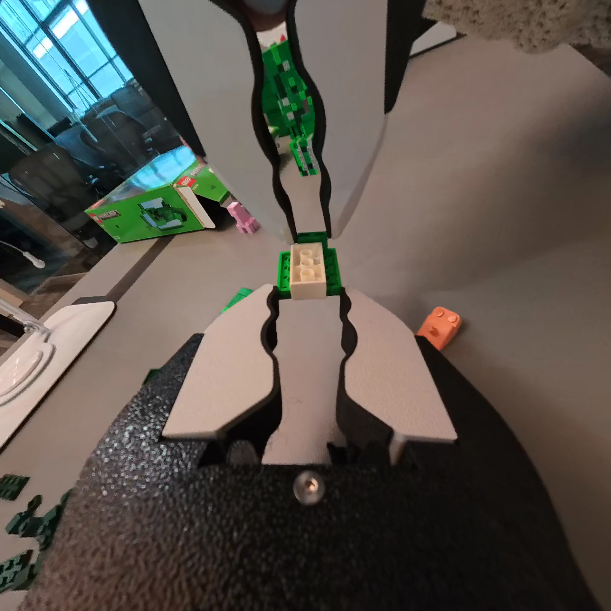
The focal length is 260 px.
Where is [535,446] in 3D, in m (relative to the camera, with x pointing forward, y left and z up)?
(0.114, -0.102, -0.063)

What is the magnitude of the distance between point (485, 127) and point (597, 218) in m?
0.191

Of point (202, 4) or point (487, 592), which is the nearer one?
point (487, 592)

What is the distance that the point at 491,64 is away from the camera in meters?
0.402

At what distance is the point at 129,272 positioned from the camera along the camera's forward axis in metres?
0.418

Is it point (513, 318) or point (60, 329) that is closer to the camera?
point (513, 318)

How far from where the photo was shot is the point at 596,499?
98 millimetres

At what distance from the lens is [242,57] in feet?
0.260

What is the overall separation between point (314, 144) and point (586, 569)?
183 mm

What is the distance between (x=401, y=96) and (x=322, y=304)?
1.558ft

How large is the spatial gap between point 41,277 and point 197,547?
14.049 ft

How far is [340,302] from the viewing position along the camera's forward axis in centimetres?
12.0

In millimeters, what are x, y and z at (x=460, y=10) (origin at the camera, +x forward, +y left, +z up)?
(157, -94, 178)

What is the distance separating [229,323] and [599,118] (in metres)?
0.368

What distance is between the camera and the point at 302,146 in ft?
1.197

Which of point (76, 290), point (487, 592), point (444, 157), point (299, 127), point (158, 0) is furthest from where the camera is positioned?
point (76, 290)

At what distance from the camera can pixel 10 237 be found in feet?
9.117

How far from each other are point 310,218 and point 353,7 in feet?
0.798

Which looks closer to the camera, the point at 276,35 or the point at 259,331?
the point at 259,331

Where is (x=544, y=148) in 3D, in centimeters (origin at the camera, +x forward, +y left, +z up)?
(23.6, -21.8, 14.3)

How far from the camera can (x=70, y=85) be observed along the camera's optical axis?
4.098 meters

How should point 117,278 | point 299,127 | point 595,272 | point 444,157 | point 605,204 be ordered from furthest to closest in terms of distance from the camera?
point 117,278 > point 299,127 > point 444,157 > point 605,204 > point 595,272

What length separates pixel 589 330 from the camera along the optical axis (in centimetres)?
13.4
